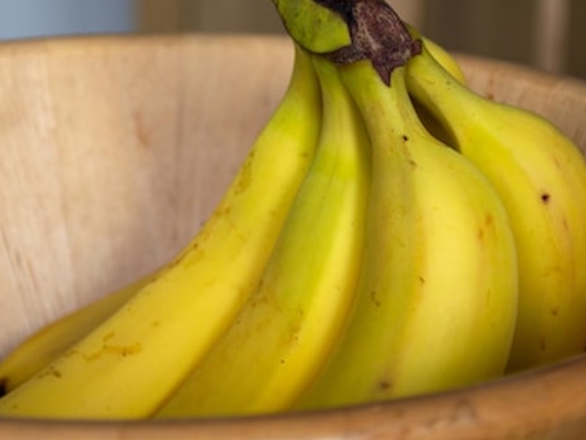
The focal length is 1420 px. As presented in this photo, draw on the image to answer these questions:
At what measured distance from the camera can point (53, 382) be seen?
471 millimetres

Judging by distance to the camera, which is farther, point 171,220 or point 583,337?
point 171,220

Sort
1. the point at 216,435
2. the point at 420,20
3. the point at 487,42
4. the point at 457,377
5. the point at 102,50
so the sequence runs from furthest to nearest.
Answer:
the point at 487,42, the point at 420,20, the point at 102,50, the point at 457,377, the point at 216,435

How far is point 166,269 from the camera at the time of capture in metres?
0.51

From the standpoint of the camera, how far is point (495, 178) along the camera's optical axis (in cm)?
49

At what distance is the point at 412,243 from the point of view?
42 cm

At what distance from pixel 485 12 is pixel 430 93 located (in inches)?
48.2

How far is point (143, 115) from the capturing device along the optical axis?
62cm

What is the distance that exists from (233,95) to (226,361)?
0.67 ft

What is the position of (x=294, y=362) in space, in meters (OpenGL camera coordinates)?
(0.00, -0.04, -0.45)

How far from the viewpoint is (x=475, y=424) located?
0.27 m

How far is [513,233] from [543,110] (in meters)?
0.10

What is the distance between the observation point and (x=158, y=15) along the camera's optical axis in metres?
1.57

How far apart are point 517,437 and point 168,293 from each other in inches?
9.7

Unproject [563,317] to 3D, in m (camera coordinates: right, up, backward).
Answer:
(0.09, -0.03, -0.48)

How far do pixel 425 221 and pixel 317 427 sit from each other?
0.18m

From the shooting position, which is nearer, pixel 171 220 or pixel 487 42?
pixel 171 220

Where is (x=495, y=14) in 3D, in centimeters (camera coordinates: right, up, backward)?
(24, 24, -170)

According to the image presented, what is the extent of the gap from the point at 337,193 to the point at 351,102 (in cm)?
3

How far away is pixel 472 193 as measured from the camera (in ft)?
1.45

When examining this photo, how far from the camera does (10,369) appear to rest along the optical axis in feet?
1.83

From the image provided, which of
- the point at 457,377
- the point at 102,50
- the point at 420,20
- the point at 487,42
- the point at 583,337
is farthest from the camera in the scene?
the point at 487,42
